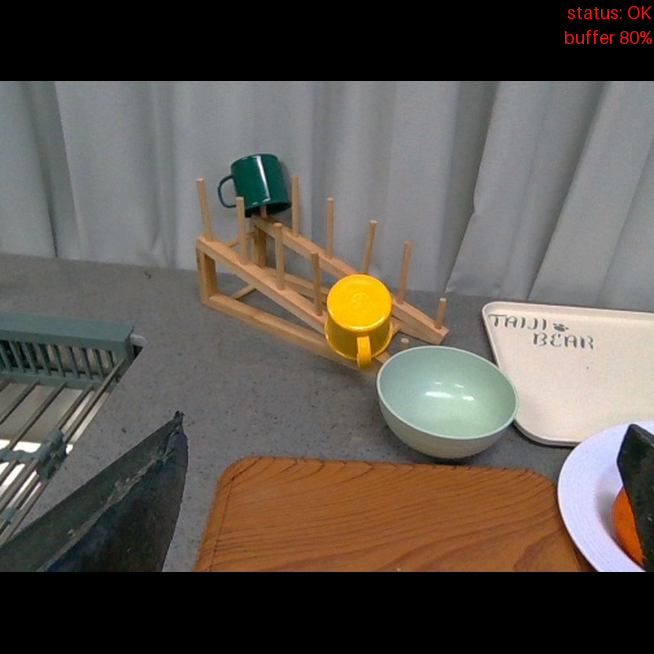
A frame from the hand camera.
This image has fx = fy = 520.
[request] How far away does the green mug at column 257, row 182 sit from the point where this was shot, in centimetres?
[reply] 70.3cm
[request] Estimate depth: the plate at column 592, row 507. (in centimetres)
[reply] 41.7cm
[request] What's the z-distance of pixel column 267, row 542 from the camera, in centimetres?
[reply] 40.2cm
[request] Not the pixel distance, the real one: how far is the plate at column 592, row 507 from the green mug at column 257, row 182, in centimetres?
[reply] 54.7cm
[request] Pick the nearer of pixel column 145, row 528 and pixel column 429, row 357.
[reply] pixel column 145, row 528
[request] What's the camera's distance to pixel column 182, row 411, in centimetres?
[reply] 54.5cm
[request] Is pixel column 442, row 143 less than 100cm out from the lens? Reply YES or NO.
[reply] YES
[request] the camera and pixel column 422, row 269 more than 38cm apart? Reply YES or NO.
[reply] YES
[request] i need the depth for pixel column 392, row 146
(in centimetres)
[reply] 67.4cm
